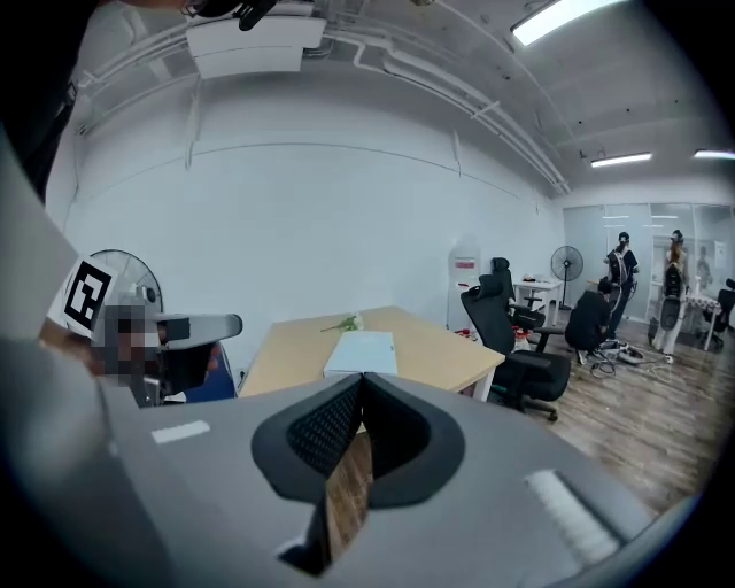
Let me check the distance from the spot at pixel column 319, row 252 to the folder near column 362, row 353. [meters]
about 0.84 meters
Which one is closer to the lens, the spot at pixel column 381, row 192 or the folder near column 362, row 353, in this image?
the folder near column 362, row 353
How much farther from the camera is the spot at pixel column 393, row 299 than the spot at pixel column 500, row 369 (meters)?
about 0.55 meters
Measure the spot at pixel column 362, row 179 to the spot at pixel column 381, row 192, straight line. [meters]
about 0.19 meters
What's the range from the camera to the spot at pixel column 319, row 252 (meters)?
about 1.22 meters
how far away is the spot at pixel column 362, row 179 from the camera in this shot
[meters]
about 1.25 meters
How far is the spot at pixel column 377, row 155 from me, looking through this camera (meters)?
about 1.26 meters
